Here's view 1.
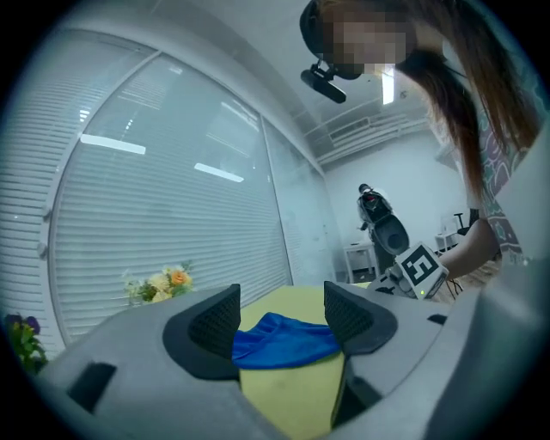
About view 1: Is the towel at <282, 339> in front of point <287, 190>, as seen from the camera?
Yep
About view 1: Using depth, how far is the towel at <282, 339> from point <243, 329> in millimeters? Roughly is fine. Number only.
141
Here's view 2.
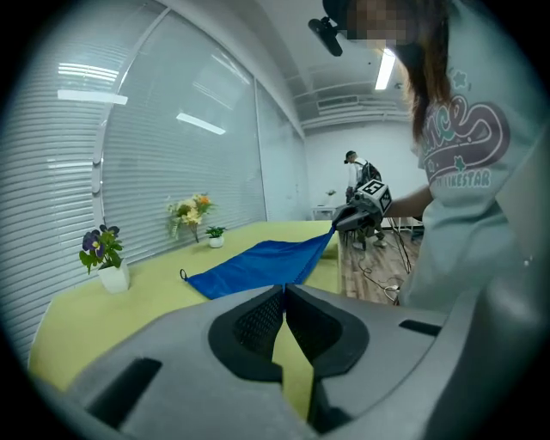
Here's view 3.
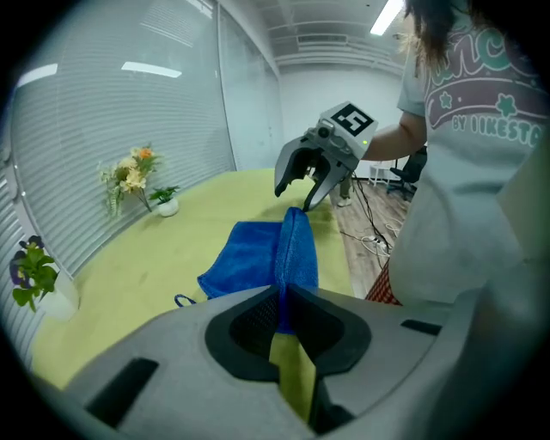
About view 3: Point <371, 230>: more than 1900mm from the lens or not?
Nope
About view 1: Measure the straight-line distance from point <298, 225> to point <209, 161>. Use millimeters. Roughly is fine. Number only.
827
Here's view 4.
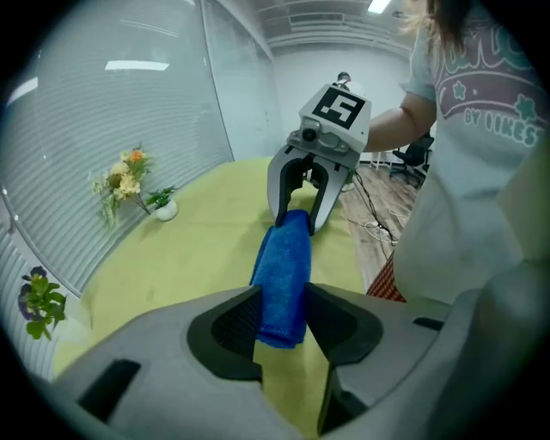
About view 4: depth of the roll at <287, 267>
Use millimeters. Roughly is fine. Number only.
119
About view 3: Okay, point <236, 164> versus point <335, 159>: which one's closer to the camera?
point <335, 159>
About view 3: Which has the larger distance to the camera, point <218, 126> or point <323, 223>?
point <218, 126>
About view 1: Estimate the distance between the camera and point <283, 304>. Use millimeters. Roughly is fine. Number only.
478
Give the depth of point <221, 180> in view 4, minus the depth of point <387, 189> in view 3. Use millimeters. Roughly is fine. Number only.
-1743
